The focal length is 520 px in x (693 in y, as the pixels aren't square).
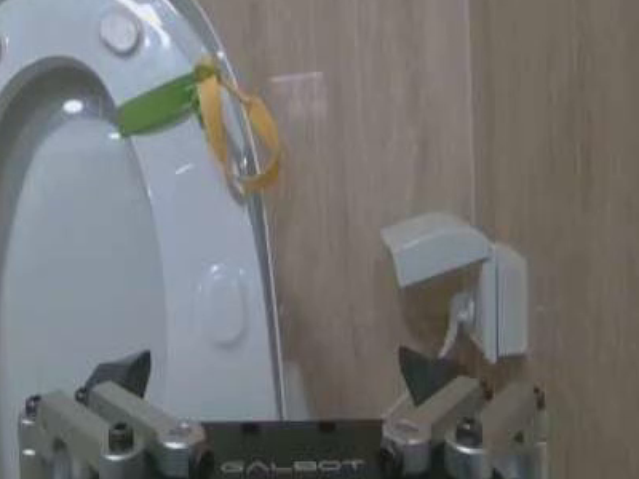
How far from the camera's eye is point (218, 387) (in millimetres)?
379

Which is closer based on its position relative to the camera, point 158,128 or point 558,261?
point 158,128

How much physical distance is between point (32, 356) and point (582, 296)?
20.54 inches

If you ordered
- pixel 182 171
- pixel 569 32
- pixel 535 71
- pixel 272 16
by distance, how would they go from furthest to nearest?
pixel 272 16
pixel 535 71
pixel 569 32
pixel 182 171

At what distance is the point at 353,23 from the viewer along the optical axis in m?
0.690

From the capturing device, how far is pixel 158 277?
0.450 metres

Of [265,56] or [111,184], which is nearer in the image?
[111,184]

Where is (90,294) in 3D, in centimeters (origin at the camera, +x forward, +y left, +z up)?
(44.8, 20.7, -3.7)

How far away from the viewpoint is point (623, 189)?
465 mm

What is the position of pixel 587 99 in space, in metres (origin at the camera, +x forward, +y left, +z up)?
(0.503, -0.243, 0.097)

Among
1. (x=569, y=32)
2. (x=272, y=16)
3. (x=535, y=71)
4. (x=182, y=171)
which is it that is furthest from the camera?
(x=272, y=16)

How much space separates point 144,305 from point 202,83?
159 millimetres

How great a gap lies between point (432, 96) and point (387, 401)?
311mm

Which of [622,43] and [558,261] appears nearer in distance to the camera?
[622,43]

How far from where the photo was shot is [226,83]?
1.327 ft

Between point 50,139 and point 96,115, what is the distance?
47mm

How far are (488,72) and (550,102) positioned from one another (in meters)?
0.146

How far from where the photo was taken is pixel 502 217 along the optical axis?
68.8 cm

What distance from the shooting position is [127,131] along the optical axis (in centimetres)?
41.1

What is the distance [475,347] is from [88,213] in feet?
1.588

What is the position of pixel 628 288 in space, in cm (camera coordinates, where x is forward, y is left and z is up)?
(47.1, -25.8, -3.0)

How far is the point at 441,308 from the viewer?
0.715m

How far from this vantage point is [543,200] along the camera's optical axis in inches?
23.52
